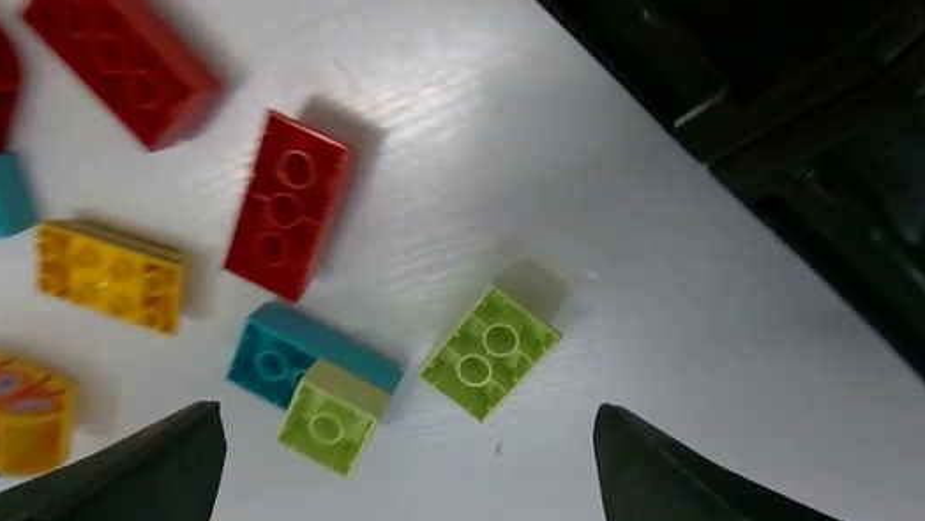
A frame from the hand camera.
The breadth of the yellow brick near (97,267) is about 3.4cm.
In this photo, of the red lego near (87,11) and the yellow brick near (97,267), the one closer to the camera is the red lego.
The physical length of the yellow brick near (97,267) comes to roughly 6.3cm.
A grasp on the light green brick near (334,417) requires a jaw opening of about 3.2cm.
